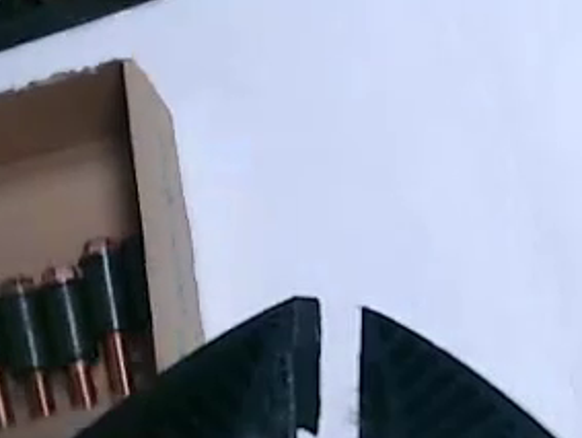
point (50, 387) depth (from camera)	404 mm
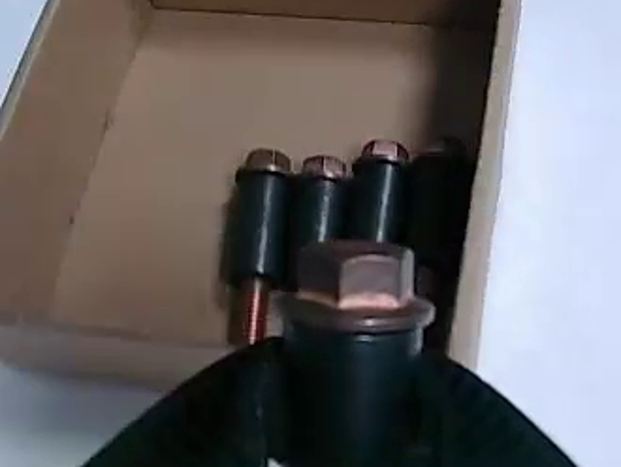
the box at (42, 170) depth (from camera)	290 mm
